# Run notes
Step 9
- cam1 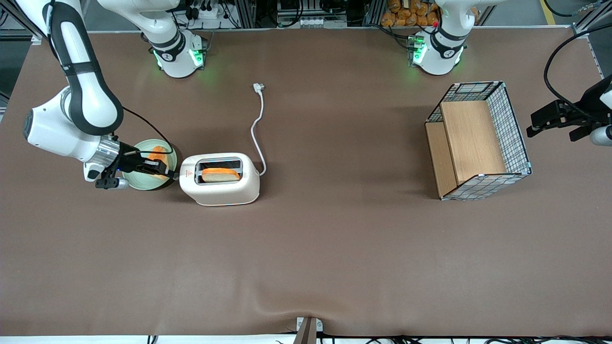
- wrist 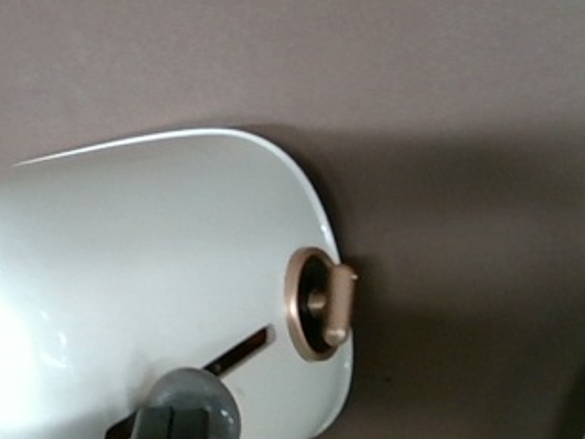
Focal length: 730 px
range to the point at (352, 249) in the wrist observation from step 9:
30 centimeters
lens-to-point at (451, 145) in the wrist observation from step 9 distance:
27 centimeters
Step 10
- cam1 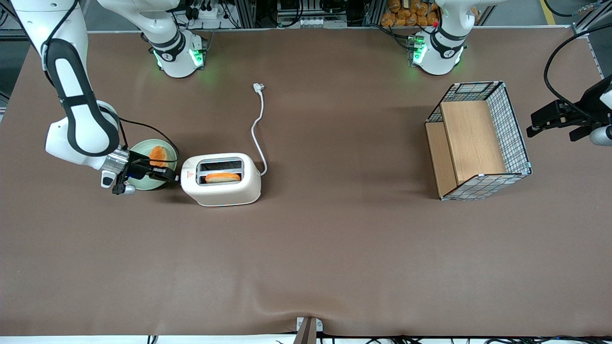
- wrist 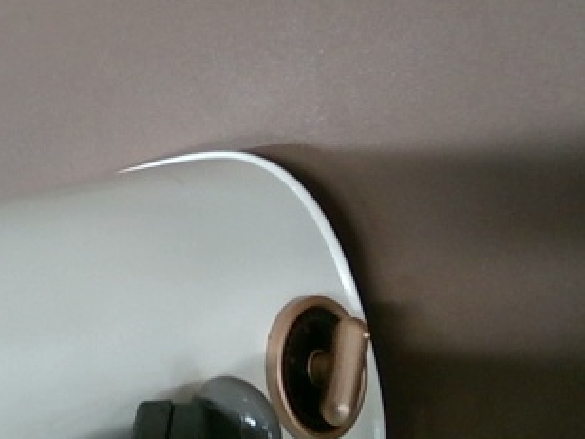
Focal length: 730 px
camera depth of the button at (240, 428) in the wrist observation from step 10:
17 centimeters
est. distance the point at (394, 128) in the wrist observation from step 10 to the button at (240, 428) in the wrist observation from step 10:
10 centimeters
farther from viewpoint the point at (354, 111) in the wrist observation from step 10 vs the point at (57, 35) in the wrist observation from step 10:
The point at (57, 35) in the wrist observation from step 10
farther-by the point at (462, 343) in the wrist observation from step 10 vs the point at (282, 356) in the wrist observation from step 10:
4 centimeters
